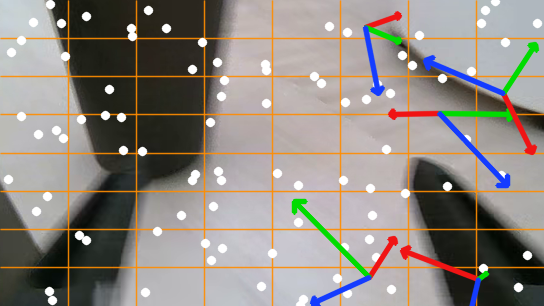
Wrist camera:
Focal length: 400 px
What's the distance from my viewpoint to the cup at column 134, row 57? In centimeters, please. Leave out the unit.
16.7
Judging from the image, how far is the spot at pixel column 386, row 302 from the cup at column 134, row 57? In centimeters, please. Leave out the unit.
15.0
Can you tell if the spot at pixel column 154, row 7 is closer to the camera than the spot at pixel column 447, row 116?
Yes.
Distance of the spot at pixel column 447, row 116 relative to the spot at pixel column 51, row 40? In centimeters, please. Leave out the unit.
31.4
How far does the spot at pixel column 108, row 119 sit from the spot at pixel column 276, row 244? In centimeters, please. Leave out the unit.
10.2
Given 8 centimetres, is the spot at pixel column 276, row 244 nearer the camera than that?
No.
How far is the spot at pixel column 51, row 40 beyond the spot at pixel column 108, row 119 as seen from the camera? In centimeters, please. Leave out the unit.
12.6
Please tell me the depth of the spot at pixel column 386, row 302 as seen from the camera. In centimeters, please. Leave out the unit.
17.2
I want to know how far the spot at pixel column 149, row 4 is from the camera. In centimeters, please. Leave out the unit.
15.3
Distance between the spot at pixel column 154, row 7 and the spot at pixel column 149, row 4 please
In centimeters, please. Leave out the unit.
0.2
